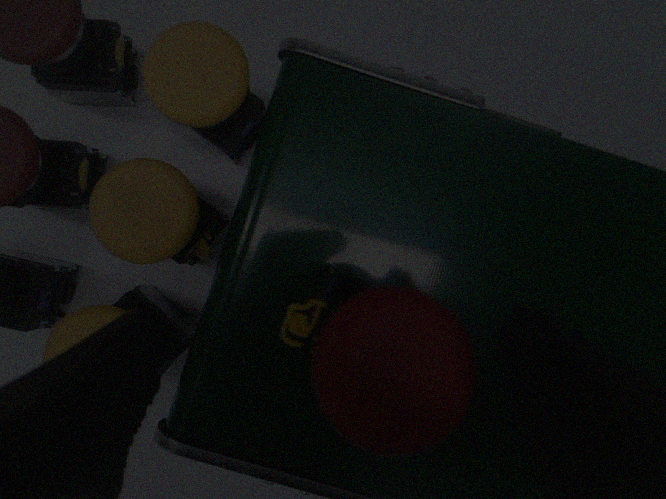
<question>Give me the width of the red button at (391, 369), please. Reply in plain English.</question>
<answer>About 46 mm across.</answer>
